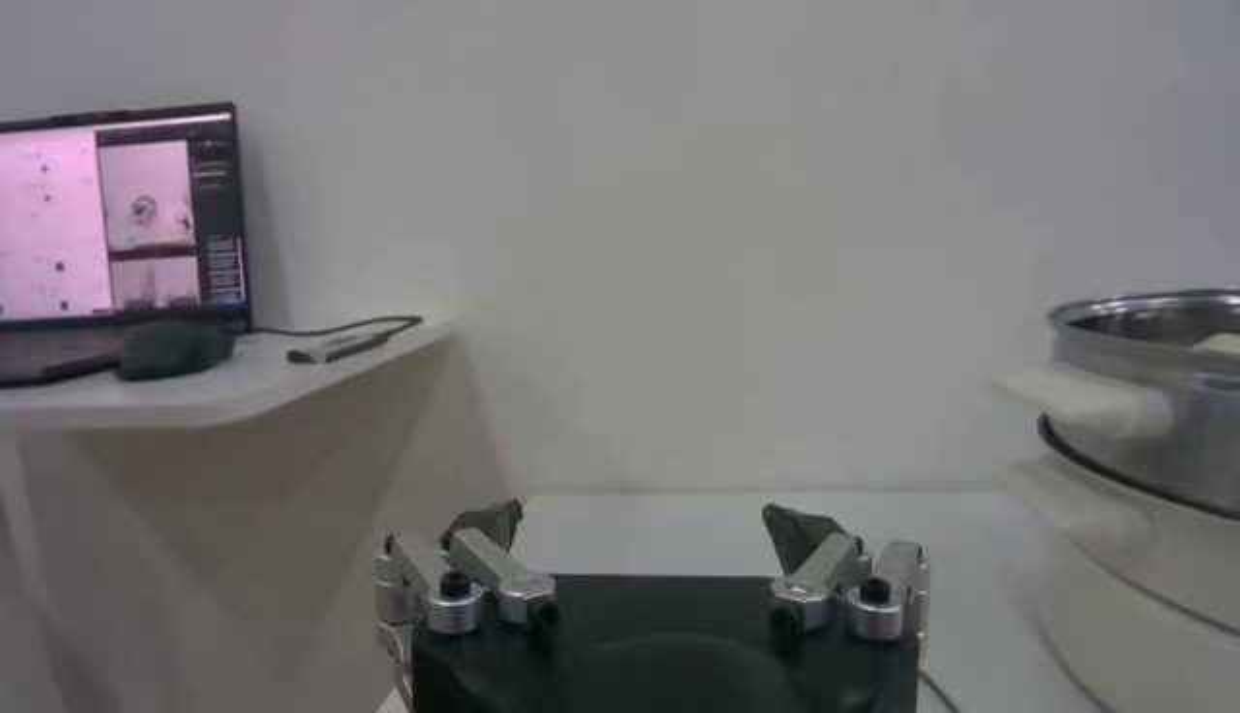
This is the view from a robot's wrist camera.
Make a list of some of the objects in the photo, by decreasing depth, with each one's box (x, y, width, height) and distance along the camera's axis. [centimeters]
1. black laptop: [0, 103, 252, 283]; 72.5 cm
2. black computer mouse: [116, 322, 118, 60]; 49.7 cm
3. white electric steamer pot: [1000, 291, 240, 422]; 32.5 cm

